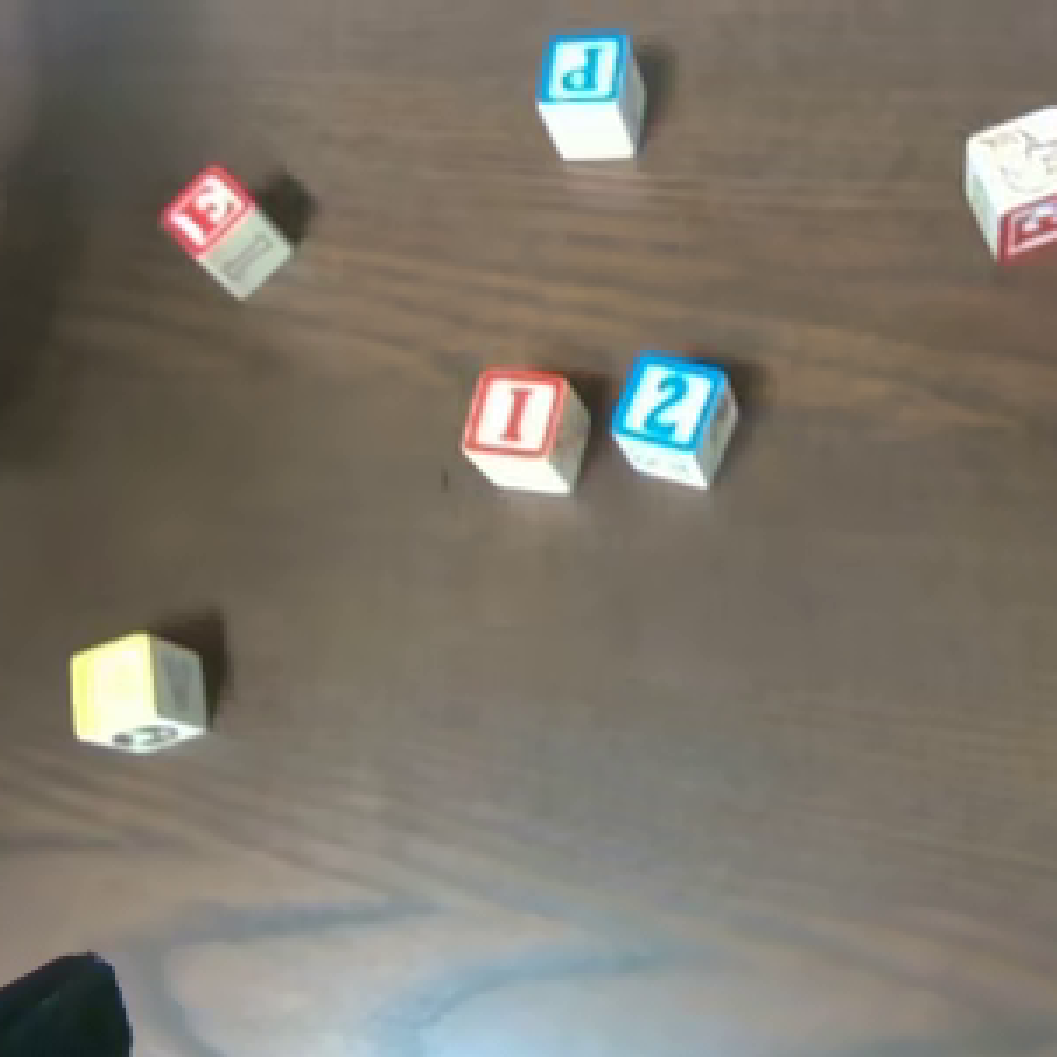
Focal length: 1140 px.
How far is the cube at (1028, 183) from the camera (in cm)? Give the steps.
Actual size ≈ 4.0 cm
Opposite edges: (1005, 124), (1051, 241)
Apparent size = √((1051 - 1005)² + (241 - 124)²) = 126 px
Distance = focal length × actual size / apparent size = 1140 × 4.0 / 126 = 36.2 cm
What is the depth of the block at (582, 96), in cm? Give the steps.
Actual size ≈ 3.8 cm
Opposite edges: (540, 96), (645, 96)
Apparent size = 645 - 540 = 105 px
Distance = focal length × actual size / apparent size = 1140 × 3.8 / 105 = 41.3 cm
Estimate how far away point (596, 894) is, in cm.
35.3
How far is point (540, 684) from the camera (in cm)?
37.6
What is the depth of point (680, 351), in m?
0.40
